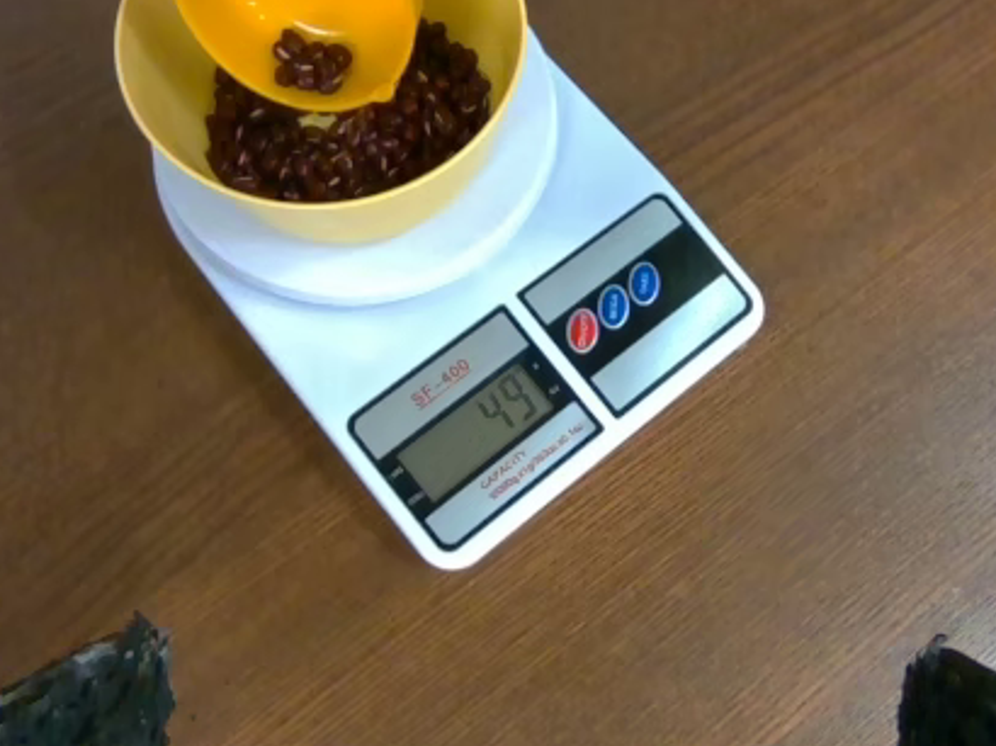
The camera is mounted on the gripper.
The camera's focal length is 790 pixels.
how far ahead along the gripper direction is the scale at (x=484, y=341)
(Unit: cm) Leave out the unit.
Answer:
18.3
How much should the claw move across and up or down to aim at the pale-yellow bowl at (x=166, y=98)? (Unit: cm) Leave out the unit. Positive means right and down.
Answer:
[-11.5, -5.1]
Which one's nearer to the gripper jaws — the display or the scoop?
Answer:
display
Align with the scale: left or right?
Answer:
left
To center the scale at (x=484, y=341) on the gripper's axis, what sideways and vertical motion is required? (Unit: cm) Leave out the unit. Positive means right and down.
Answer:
[-2.1, 2.8]
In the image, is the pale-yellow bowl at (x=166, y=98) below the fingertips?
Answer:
no
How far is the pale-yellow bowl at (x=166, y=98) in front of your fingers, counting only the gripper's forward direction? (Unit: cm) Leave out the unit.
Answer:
18.2
